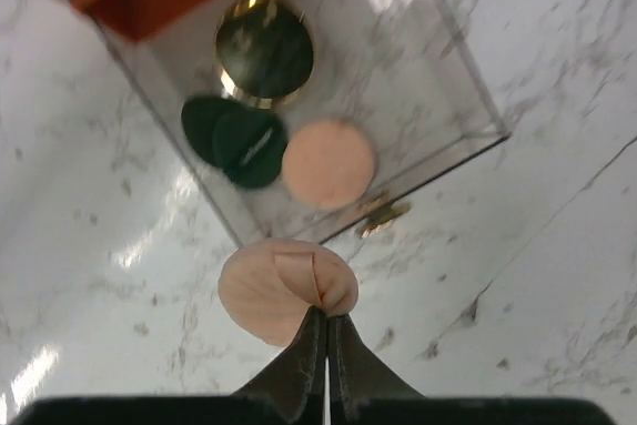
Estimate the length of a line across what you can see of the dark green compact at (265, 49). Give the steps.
Real span ≈ 5.2 cm
Opposite edges: (215, 49), (313, 49)
Apparent span = 313 − 215 = 98 px
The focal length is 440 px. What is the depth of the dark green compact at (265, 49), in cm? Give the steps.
Depth = focal length × real span ÷ apparent span = 440 × 5.2 ÷ 98 = 23.3 cm
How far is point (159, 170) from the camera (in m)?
0.296
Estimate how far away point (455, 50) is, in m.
0.282
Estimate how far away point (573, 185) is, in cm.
30.2
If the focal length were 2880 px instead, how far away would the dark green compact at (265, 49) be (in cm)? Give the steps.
Depth = focal length × real span ÷ apparent span = 2880 × 5.2 ÷ 98 = 152.8 cm
